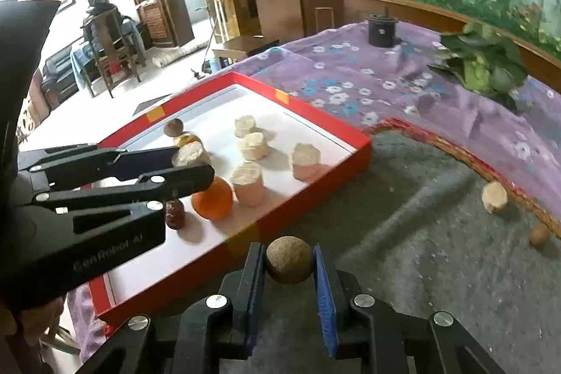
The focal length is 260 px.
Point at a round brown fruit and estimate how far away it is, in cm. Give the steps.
Pixel: (288, 259)
Opposite edges: (289, 236), (289, 284)
Size in the image = 284 - 236 = 48 px
Actual size ≈ 2.1 cm
Depth = focal length · actual size / size in the image = 260 · 2.1 / 48 = 11.4 cm
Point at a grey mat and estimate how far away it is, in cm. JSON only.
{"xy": [451, 266], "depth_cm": 16.1}
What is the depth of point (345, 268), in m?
0.171
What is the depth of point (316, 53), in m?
0.440
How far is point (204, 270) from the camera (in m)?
0.167
